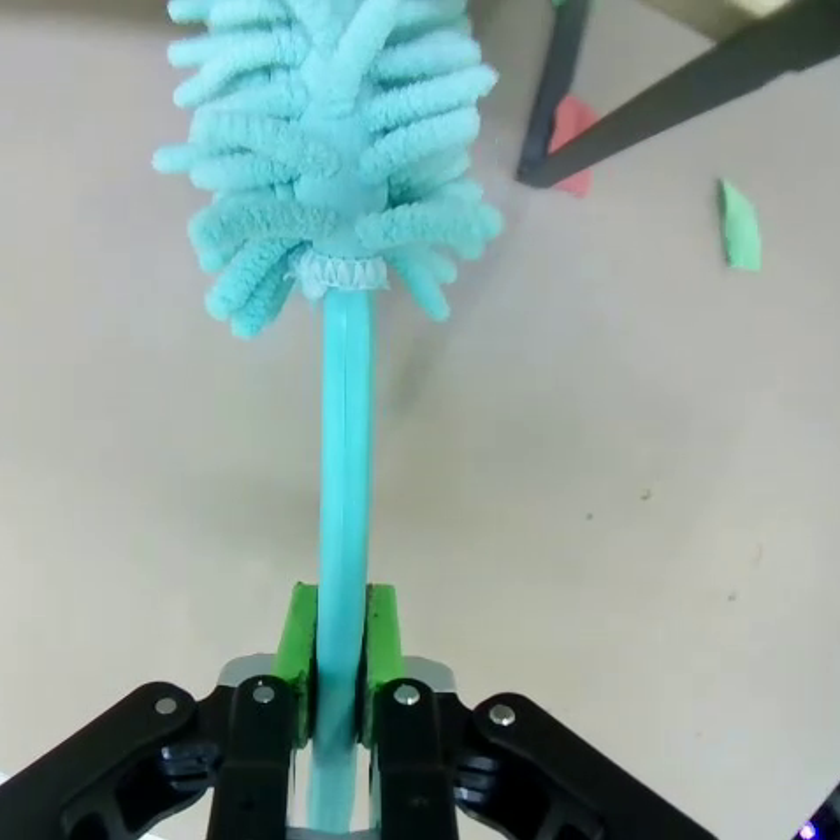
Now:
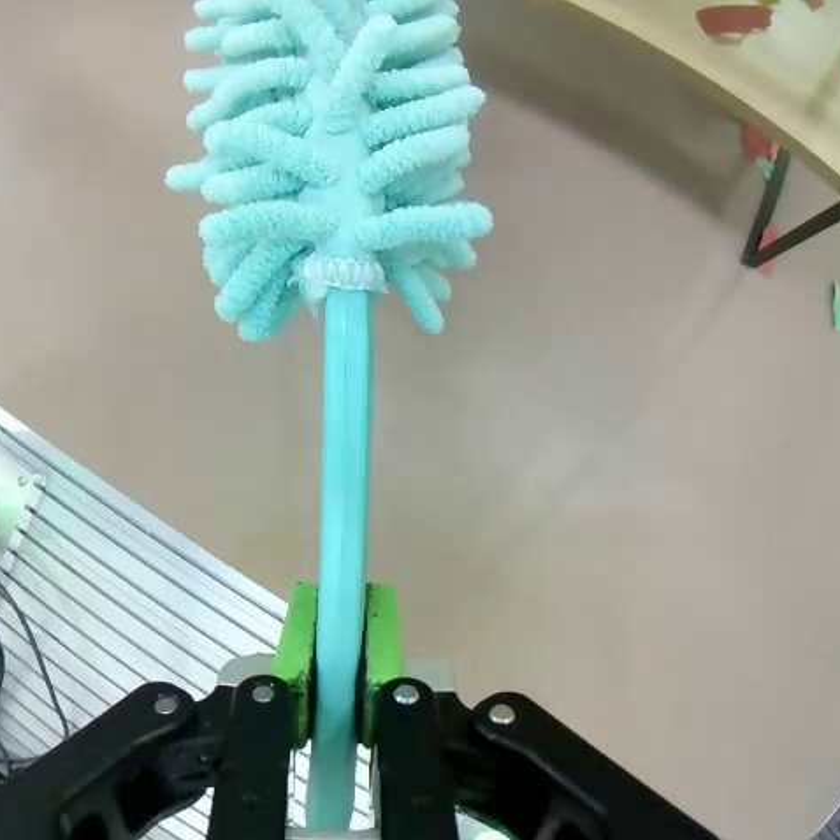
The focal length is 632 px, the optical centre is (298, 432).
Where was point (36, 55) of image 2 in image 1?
out of view
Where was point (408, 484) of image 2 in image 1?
[38, 638]
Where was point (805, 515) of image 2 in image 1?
[684, 590]
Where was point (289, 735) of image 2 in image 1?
on the gripper
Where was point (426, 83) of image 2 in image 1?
moved
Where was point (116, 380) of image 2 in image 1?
out of view
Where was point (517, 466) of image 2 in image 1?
[165, 606]
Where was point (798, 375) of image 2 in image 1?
[658, 371]
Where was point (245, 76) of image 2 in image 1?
moved
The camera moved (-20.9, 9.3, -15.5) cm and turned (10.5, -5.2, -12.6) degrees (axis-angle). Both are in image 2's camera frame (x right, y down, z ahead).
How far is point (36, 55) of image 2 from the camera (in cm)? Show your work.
In image 1: out of view, so can't triangulate
Estimated depth ≈ 49.7 cm
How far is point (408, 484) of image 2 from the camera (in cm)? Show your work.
In image 1: (38, 638)
Lens distortion: too large to triangulate
Estimated depth ≈ 43.8 cm
